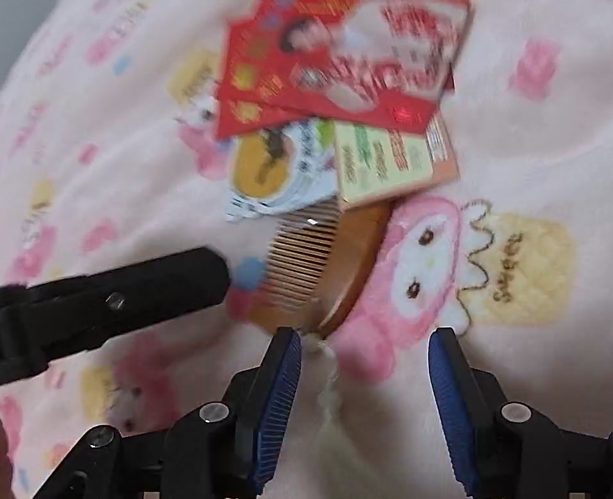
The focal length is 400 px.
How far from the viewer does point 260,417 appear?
0.267 feet

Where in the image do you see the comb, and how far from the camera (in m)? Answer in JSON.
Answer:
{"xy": [323, 263], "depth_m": 0.163}

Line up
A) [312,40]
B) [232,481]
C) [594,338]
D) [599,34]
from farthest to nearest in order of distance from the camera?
[312,40], [599,34], [594,338], [232,481]

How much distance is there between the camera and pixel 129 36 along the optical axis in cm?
29.6

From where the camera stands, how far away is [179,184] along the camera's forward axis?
0.22 m

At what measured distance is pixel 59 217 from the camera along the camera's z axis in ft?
0.88

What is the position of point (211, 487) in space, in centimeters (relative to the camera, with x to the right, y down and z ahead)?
(-1.9, 4.3, 6.1)

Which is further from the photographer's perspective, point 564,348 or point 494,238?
point 494,238

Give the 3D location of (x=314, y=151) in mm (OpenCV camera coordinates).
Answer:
(3, -45, 182)

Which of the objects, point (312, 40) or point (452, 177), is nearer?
point (452, 177)

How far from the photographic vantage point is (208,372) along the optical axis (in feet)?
0.56

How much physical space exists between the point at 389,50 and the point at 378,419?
0.17 m

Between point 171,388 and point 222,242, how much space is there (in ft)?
0.25

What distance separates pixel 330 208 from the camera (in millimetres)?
170

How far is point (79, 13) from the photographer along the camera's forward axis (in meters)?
0.47

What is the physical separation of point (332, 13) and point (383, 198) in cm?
11.7

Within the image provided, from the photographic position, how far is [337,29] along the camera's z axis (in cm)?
19.0

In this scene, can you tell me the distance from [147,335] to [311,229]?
10.6 centimetres
